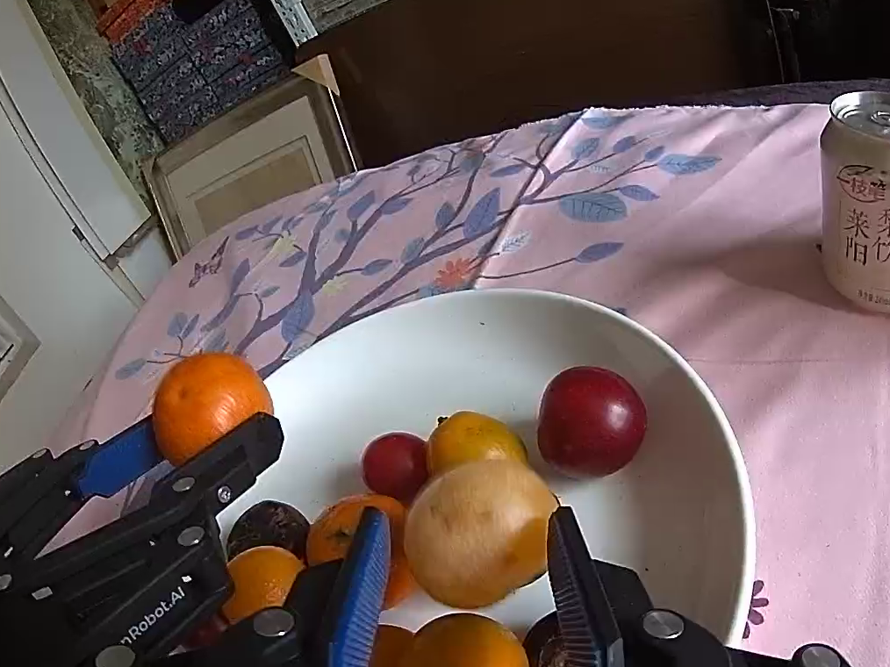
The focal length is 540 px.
how far away is the orange fruit at pixel 208,395 from the camera in this shot
Report lengths in cm. Tell me briefly.
Answer:
Around 16.8 cm.
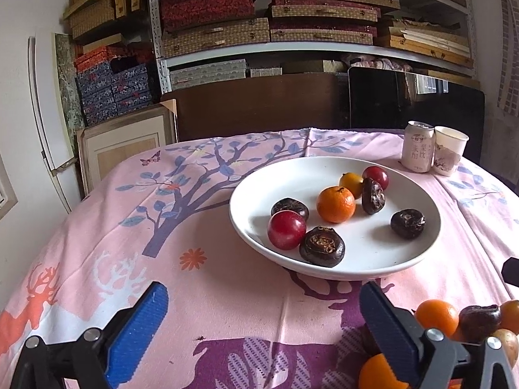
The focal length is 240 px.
how far away is the dark chestnut at pixel 322,247 from the camera in this shot
Report lengths in cm. Tell me briefly.
Answer:
Around 21.3 cm.
